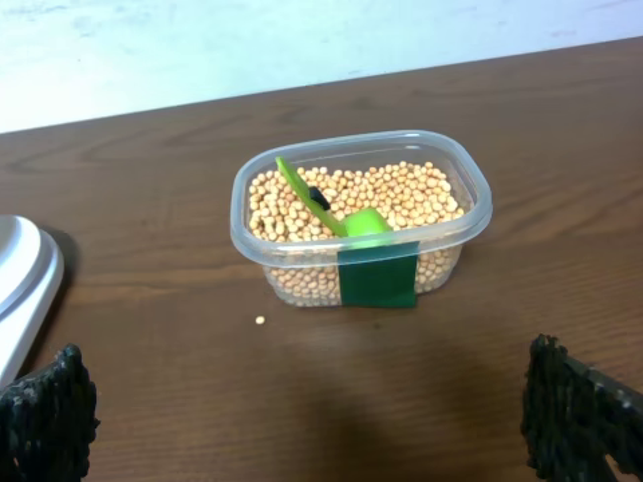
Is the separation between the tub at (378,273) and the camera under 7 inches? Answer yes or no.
No.

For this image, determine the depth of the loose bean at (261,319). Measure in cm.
29.4

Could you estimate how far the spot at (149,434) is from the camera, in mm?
242

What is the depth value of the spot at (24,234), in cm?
33.2

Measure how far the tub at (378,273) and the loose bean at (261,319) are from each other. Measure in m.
0.088

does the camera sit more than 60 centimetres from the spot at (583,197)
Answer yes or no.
No.

